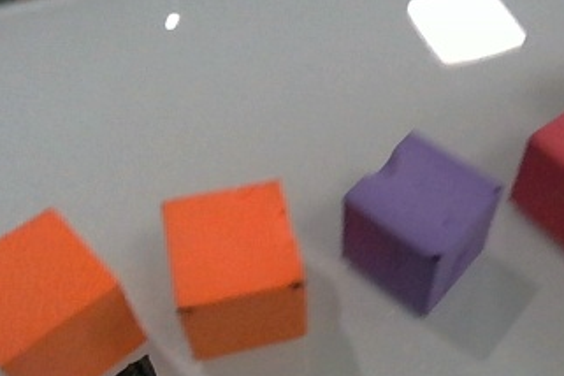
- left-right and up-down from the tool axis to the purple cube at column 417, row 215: right by 0.018 meters, down by 0.106 meters
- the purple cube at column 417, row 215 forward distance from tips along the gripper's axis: 0.215 meters
